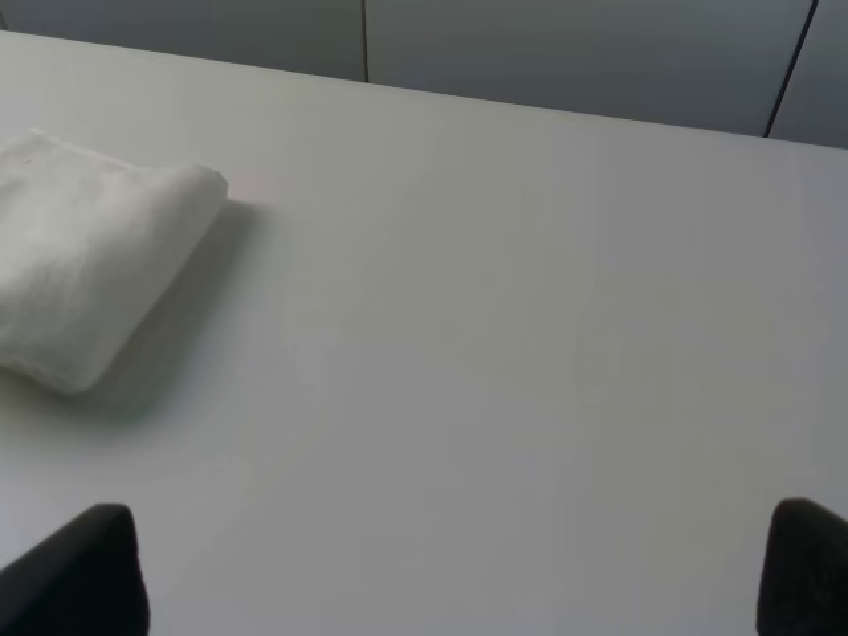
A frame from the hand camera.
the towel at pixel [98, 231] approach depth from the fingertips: 37 cm.
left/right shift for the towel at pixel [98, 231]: 20 cm left.
